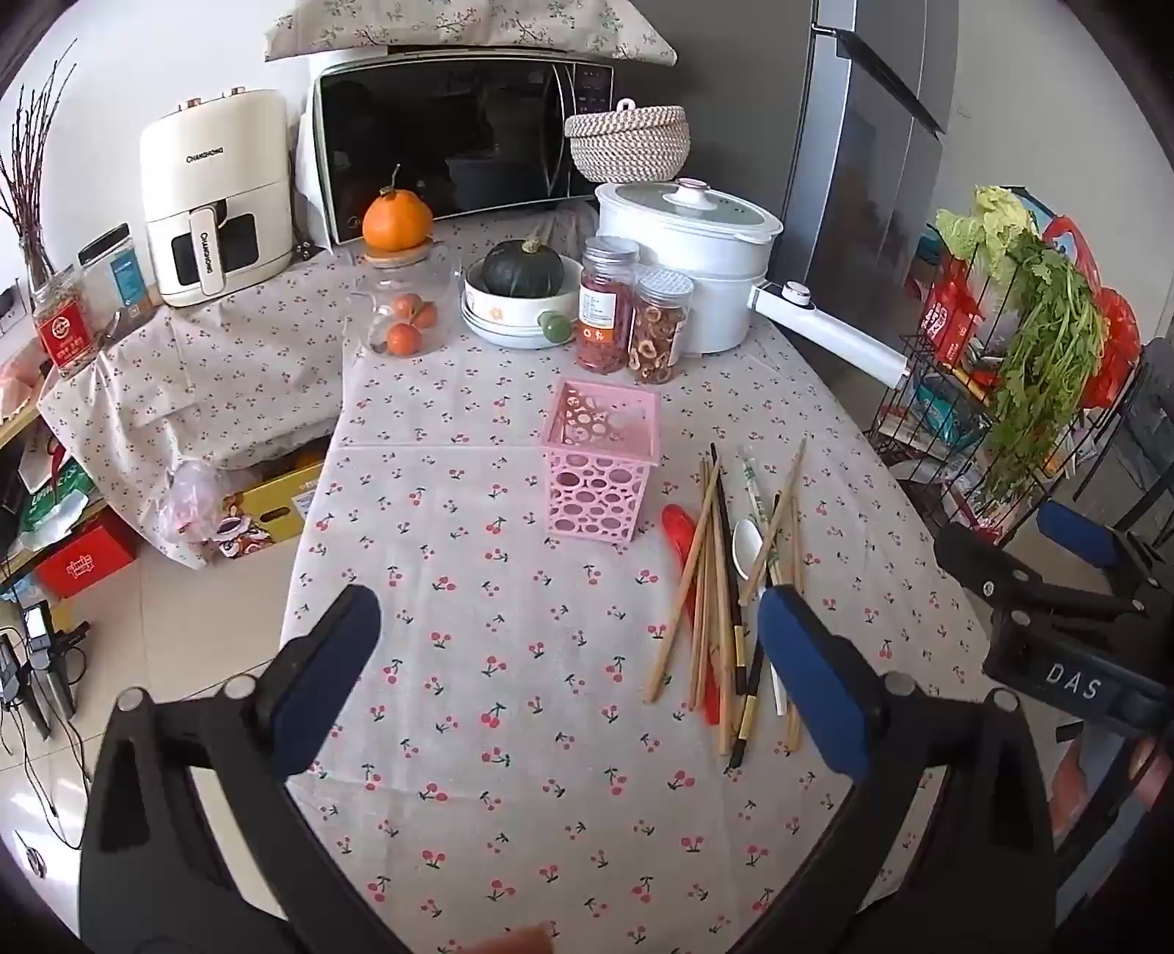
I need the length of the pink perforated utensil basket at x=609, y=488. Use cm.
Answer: I make the pink perforated utensil basket at x=609, y=488 about 11.7 centimetres.
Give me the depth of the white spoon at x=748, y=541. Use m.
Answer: Roughly 0.344 metres from the viewpoint.
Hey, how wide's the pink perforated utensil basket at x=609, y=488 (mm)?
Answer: The pink perforated utensil basket at x=609, y=488: about 69 millimetres.
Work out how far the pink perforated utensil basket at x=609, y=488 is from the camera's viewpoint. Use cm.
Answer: 30.5 centimetres, roughly.
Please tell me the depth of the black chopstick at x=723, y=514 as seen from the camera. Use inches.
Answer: It's 14.6 inches away.
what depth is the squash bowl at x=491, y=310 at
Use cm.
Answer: Around 48.4 centimetres.
